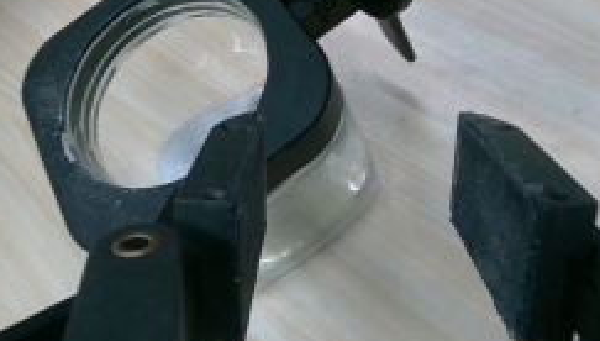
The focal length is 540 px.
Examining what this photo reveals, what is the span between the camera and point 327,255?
198 millimetres

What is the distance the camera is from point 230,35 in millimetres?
239

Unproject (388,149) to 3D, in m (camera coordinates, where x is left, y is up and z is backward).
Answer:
(-0.034, 0.008, -0.203)

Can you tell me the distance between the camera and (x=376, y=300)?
18.8cm

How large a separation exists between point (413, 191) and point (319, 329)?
0.059 metres

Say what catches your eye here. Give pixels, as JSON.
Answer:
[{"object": "jar", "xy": [201, 122]}]

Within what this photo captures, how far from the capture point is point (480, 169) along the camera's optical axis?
91 millimetres

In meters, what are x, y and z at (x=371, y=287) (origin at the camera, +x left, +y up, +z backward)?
(-0.025, -0.040, -0.190)

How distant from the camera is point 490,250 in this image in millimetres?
90

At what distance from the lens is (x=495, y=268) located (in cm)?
8.8

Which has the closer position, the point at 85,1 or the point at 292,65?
the point at 292,65

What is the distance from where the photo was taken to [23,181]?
0.250 m

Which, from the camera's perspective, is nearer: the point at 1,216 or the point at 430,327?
the point at 430,327

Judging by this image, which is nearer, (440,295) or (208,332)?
(208,332)

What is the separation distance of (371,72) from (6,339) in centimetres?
17.2

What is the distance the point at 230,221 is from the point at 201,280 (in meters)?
0.010

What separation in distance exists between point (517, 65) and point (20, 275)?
0.724ft

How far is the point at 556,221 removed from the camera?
7.2 centimetres
